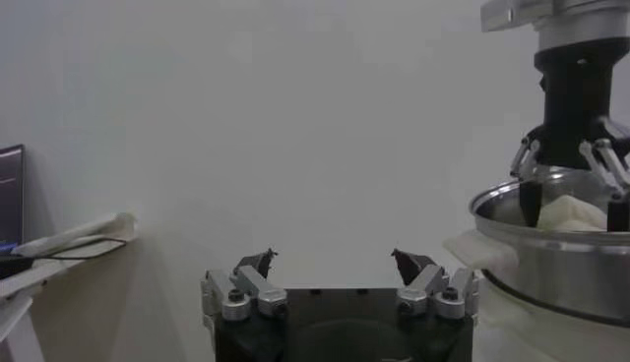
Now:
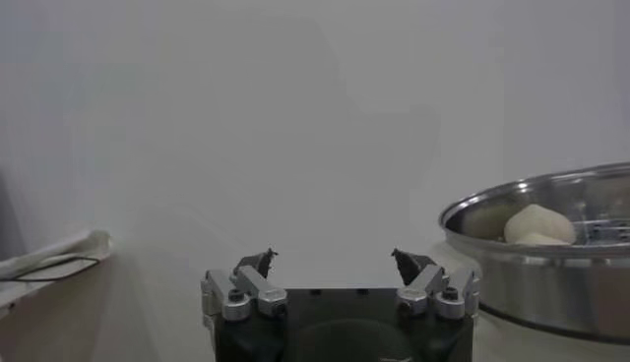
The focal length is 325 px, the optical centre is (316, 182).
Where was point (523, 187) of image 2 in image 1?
[556, 178]
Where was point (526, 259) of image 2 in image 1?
[562, 245]
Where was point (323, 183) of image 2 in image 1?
[344, 171]
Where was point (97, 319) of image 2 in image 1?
[122, 298]
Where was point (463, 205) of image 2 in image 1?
[493, 193]
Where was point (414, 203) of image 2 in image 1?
[436, 192]
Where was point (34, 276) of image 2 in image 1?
[66, 255]
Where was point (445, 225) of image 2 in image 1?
[476, 212]
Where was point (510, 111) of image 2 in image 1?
[538, 101]
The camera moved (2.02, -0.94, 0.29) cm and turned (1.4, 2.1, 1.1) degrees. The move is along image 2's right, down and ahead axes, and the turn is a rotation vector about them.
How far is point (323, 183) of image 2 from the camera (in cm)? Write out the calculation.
Same point in image 1: (344, 171)
Lens distortion: small
With the camera's turn undone = (344, 171) rotated by (-1.4, -2.1, -1.1) degrees = (332, 179)
Disparity in x = 332 - 323 = 9 px, too small to triangulate
Estimated depth ≈ 67.4 cm
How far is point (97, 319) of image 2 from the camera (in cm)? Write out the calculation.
Same point in image 1: (122, 298)
Lens distortion: small
With the camera's turn undone = (122, 298) rotated by (-1.4, -2.1, -1.1) degrees = (106, 314)
Disparity in x = 106 - 97 = 9 px, too small to triangulate
Estimated depth ≈ 71.7 cm
